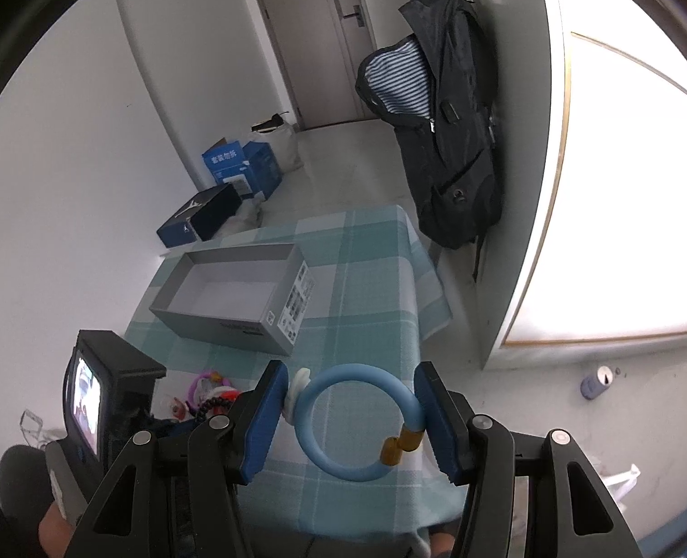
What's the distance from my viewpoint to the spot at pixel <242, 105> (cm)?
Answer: The distance from the camera to the spot at pixel <242, 105> is 161.0 cm.
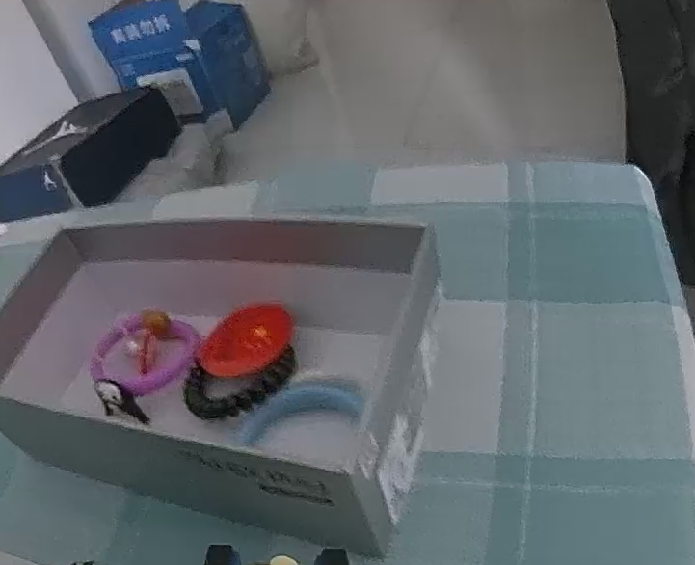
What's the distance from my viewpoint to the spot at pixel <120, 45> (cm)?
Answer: The distance from the camera to the spot at pixel <120, 45> is 129.0 cm.
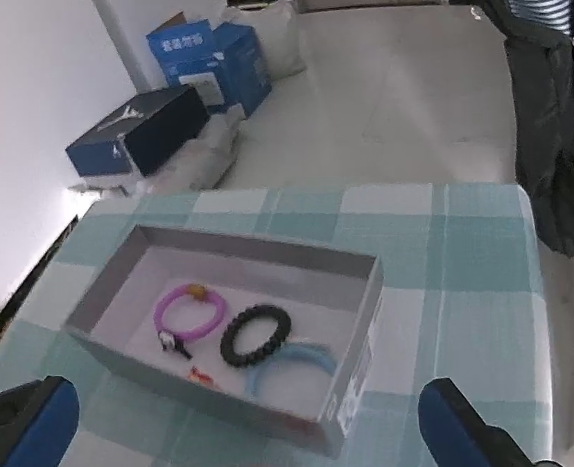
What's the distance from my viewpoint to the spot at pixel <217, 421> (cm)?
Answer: The distance from the camera to the spot at pixel <217, 421> is 24.0 cm.
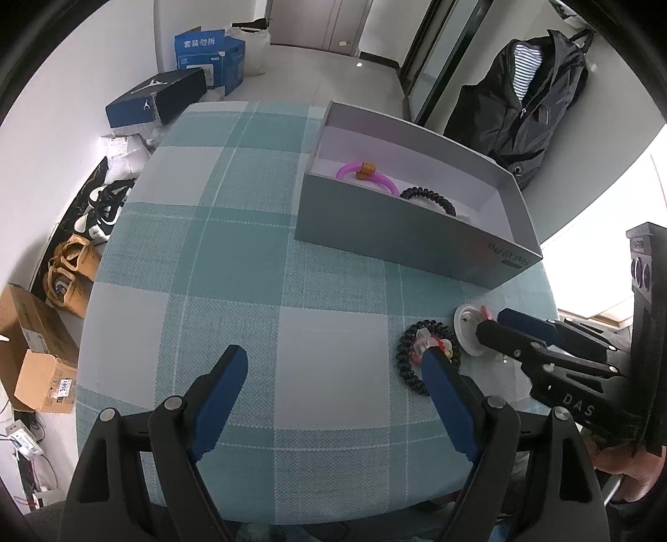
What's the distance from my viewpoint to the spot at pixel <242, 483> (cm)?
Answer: The distance from the camera to the spot at pixel <242, 483> is 10.7 cm.
